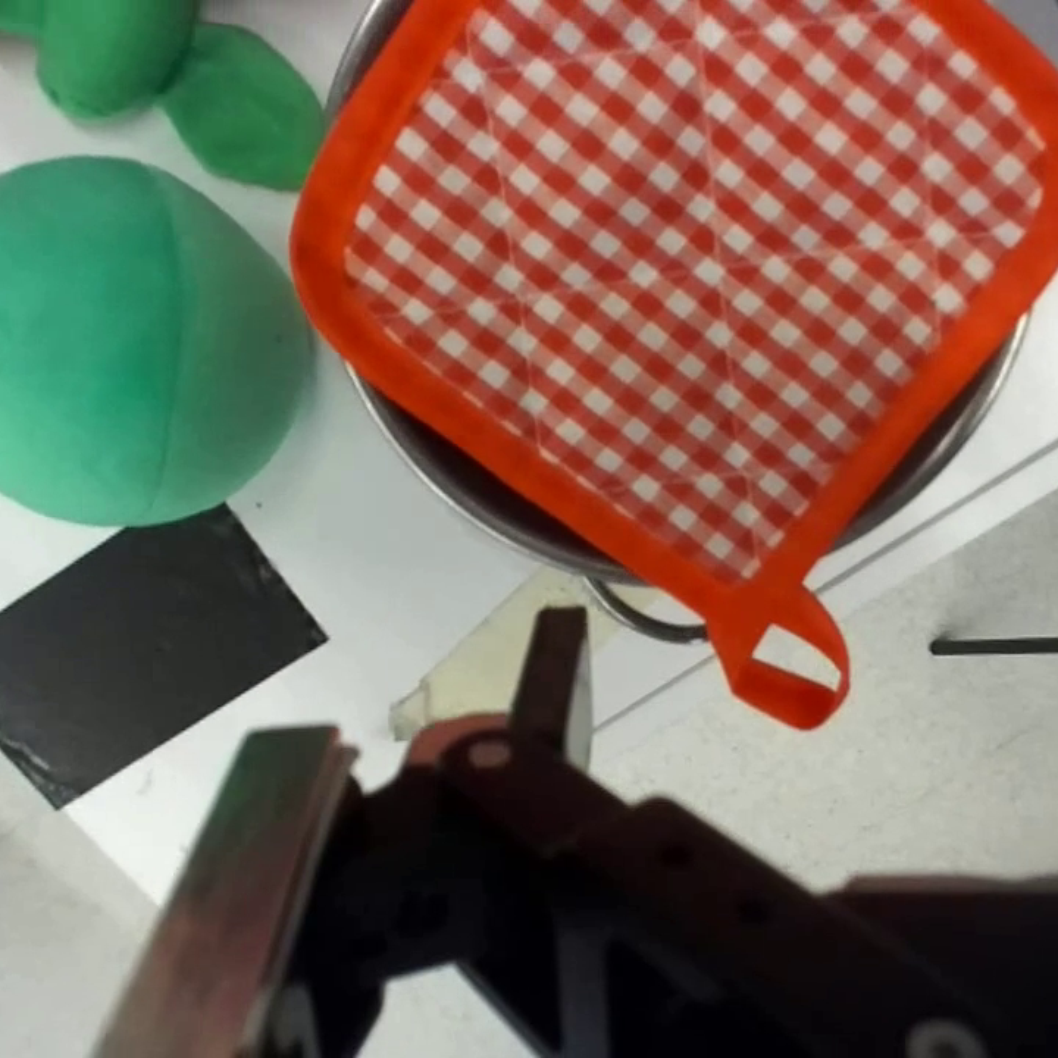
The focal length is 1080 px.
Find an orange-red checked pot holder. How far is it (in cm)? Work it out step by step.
Location: (694, 266)
Endpoints: (353, 93), (960, 400)
Size in the image = √((960 - 353)² + (400 - 93)²) = 680 px
Physical size ≈ 11.2 cm
Distance = focal length · physical size / size in the image = 1080 · 11.2 / 680 = 17.8 cm
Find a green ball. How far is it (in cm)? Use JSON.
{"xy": [113, 344], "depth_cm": 18.3}
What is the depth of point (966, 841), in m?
1.349
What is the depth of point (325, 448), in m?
0.250
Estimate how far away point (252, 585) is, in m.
0.260
